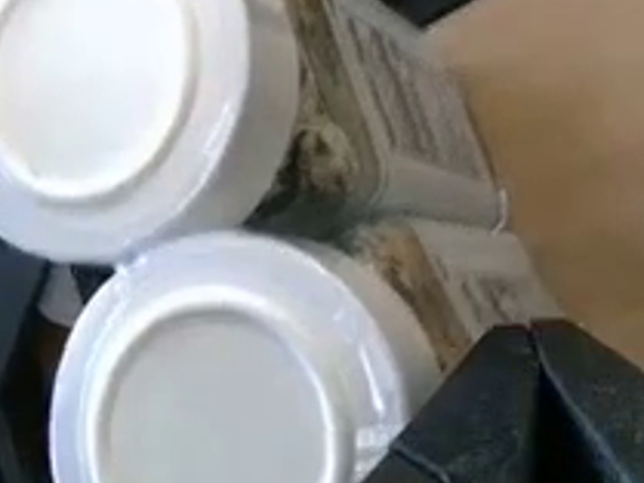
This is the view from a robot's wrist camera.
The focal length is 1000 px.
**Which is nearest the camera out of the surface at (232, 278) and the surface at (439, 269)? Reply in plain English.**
In the depth comparison of the surface at (232, 278) and the surface at (439, 269), the closer one is the surface at (232, 278).

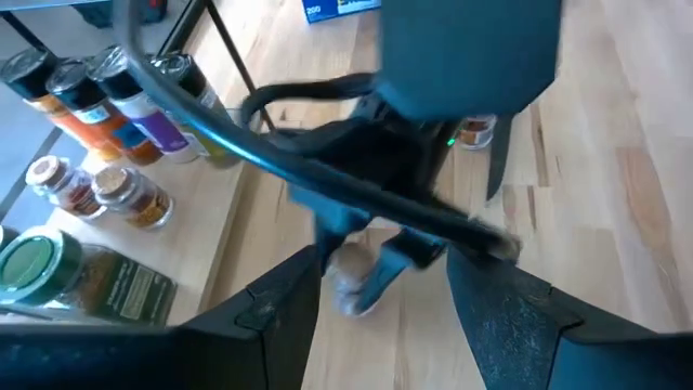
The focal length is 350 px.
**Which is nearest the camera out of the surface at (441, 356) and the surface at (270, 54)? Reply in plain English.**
In the depth comparison of the surface at (441, 356) and the surface at (270, 54), the closer one is the surface at (441, 356).

